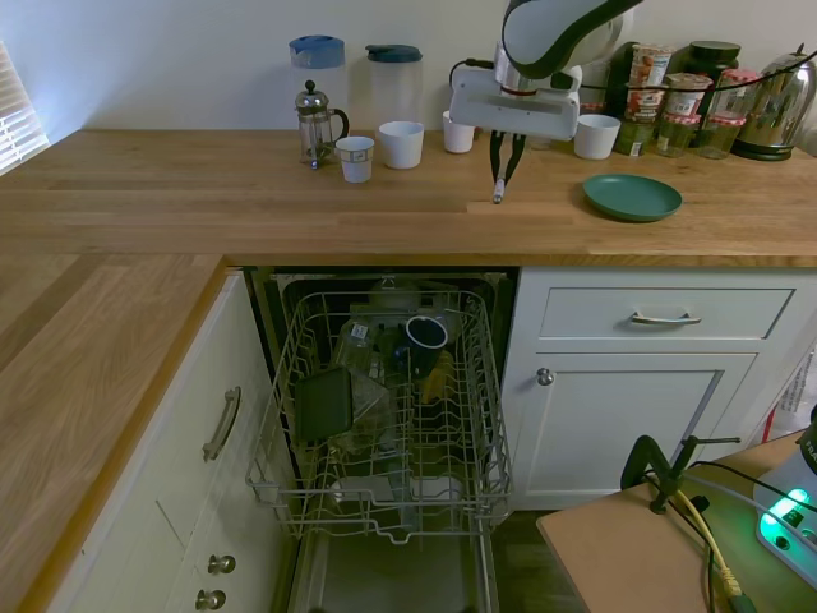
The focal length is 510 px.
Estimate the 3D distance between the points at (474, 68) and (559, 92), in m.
0.134
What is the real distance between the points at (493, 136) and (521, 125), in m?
0.049
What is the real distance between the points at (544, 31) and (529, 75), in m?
0.058
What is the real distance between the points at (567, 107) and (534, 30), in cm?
20.8
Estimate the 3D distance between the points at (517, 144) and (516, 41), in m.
0.240
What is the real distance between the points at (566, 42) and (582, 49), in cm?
4.5
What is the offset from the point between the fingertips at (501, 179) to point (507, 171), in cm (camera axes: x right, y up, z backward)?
0.6, 0.7, 2.5
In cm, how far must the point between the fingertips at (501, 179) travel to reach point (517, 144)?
7.5
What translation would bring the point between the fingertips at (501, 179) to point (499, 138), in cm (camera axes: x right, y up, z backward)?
-1.3, 5.1, 6.0
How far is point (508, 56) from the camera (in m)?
0.613
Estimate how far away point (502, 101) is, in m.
0.777
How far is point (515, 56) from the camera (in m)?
0.604
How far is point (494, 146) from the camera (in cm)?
83.2
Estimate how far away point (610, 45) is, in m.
0.629
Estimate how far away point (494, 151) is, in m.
0.838
